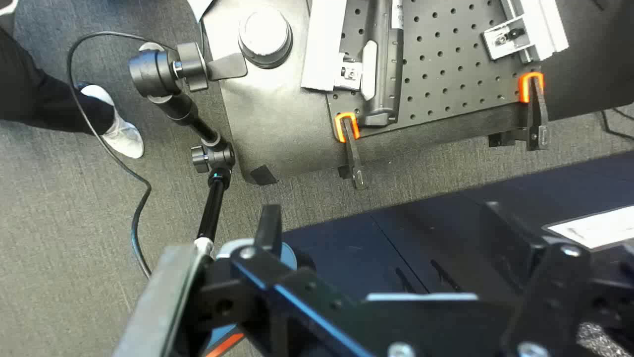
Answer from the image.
extra depth of the spot at (93, 278) over the black perforated cart near (436, 59) = 0.86 m.
extra depth of the spot at (144, 281) over the spot at (458, 88) = 0.87 m.
extra depth of the spot at (195, 184) over the spot at (567, 112) = 0.77 m.
range to the spot at (182, 132) = 1.25 m.
the spot at (17, 196) z distance from camera = 1.25 m.
